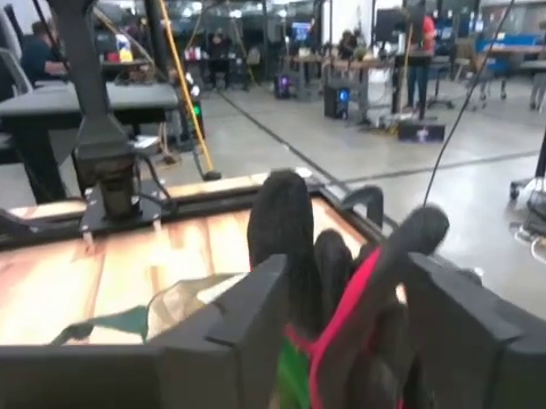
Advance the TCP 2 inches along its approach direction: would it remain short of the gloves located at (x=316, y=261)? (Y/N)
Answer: Y
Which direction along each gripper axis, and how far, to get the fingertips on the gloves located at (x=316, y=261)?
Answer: left: 0.3 inches; down: 1.3 inches; forward: 2.6 inches
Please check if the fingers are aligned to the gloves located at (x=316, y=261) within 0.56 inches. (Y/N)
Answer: N
